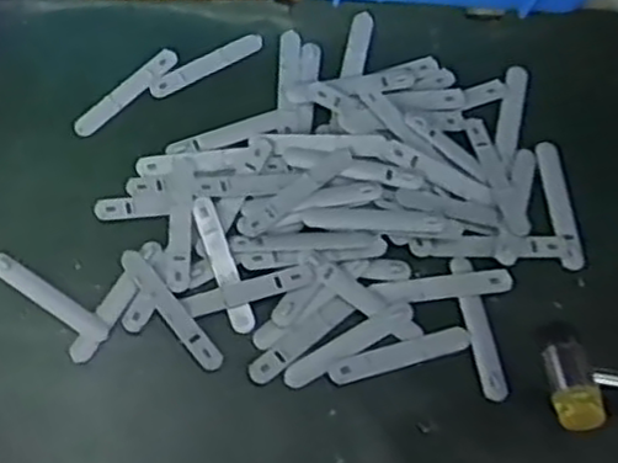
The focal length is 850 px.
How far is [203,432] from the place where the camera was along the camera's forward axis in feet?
1.786

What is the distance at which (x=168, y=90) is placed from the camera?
0.629 meters

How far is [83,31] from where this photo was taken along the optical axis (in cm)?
63.8

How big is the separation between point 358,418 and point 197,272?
13.9 cm

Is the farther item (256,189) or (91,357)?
(256,189)

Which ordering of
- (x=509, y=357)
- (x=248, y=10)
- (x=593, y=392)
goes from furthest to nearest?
(x=248, y=10) > (x=509, y=357) > (x=593, y=392)

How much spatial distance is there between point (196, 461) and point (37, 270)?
0.163m

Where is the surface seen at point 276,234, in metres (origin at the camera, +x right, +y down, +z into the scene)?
(-0.024, 0.002, 0.596)

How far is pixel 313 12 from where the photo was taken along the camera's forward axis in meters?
0.671

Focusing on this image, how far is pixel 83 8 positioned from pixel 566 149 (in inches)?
14.88

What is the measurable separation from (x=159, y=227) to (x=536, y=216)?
265 millimetres

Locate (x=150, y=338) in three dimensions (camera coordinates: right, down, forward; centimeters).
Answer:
(-10.5, 7.0, 55.5)

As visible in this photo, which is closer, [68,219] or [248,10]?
[68,219]

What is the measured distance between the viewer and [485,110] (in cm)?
67.5

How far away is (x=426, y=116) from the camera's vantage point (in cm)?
64.7

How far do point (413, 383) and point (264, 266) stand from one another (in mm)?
121

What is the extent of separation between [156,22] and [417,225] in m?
0.249

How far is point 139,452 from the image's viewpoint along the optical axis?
0.533 metres

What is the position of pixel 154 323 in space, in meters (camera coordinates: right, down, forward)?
(-0.103, 0.060, 0.557)

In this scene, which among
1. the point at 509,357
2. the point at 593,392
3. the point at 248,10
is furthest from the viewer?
the point at 248,10

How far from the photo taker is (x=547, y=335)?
0.571 metres

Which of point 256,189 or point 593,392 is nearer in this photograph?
point 593,392

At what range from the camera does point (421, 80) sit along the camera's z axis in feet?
2.205
